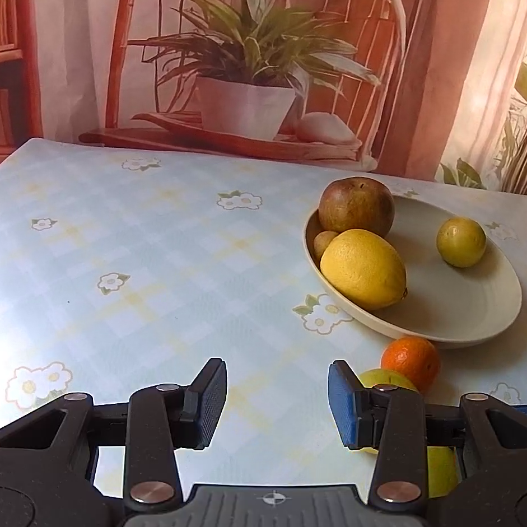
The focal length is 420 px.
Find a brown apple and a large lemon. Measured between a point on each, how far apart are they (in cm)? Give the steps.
Brown apple: at (356, 203), depth ~ 32.9 cm
Large lemon: at (359, 263), depth ~ 27.9 cm
Offset across the image ~ 5.0 cm
Depth offset = 32.9 - 27.9 = 5.0 cm
Straight-line distance = sqrt(offset across the image**2 + depth offset**2) = sqrt(5.0**2 + 5.0**2) = 7.1 cm
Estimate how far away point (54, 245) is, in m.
0.328
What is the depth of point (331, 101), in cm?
56.5
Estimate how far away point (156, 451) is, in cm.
7.3
